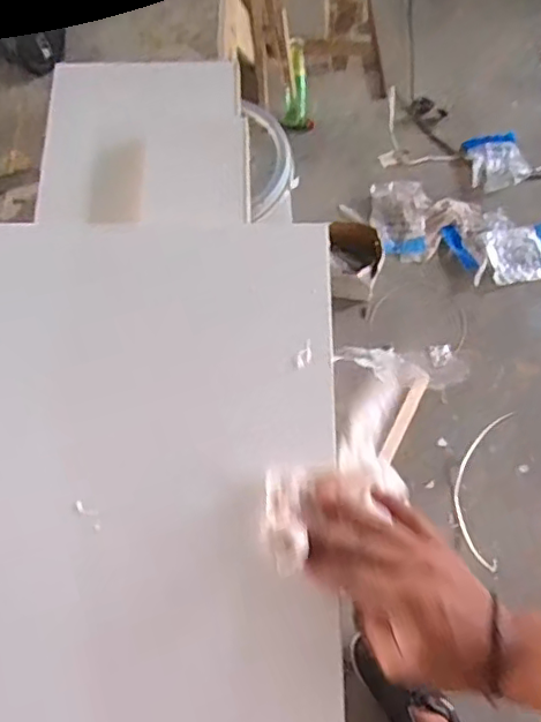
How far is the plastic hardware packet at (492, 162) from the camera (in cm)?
173.1
